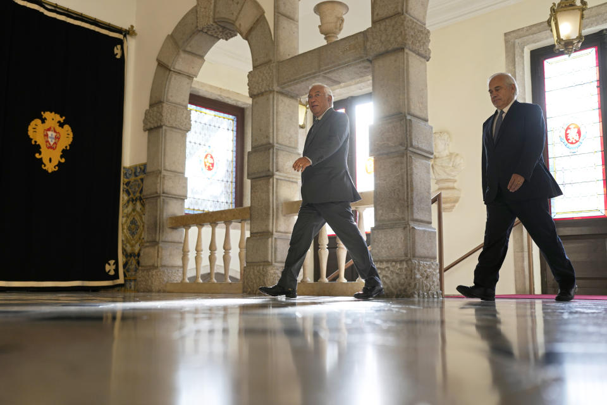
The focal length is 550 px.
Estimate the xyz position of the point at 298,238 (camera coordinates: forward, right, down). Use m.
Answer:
(3.90, -0.03, 0.25)

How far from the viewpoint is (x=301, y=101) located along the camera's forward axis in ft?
24.3

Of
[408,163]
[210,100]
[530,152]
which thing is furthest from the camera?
[210,100]

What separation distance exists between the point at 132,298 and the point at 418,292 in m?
2.04

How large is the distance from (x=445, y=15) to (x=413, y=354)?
356 inches

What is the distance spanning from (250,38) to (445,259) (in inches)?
184

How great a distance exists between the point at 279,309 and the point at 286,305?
30 cm

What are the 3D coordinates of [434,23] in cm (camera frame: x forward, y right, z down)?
(901, 215, -293)

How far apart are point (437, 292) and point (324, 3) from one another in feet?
10.5

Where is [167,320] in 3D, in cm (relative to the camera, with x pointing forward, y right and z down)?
(135, -33, 29)

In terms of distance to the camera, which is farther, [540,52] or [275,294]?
[540,52]

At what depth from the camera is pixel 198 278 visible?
638cm

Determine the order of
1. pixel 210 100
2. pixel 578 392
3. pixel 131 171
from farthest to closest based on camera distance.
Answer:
pixel 210 100, pixel 131 171, pixel 578 392

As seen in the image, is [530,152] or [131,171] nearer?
[530,152]

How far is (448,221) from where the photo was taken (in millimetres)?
8617

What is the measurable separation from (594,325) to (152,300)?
2.37 meters

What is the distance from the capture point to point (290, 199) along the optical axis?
219 inches

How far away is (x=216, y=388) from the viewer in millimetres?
401

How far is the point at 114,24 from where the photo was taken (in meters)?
7.80

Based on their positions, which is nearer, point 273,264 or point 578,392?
point 578,392

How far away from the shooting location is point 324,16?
5.67 metres

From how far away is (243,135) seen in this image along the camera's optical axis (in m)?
11.3

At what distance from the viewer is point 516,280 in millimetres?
7730
